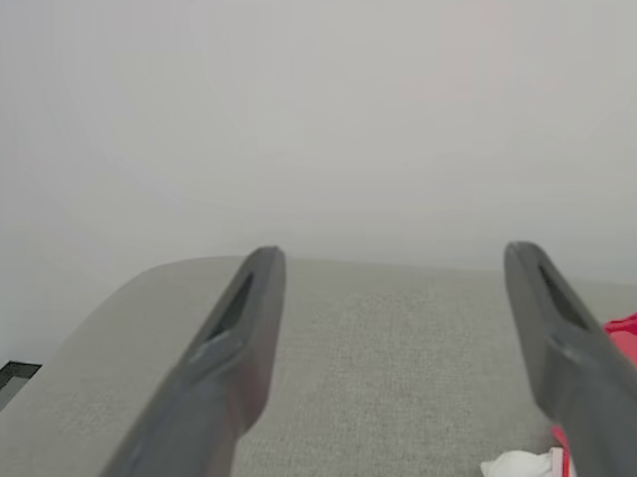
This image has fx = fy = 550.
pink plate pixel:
Can't see any pink plate.
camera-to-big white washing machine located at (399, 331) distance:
Not in this picture.
the pale wall located at (401, 15) depth:
50.9 cm.
measured depth of the spot at (361, 176):
60.7 cm.
the spot at (355, 195) or the spot at (41, 244) nearer camera:
The spot at (355, 195).
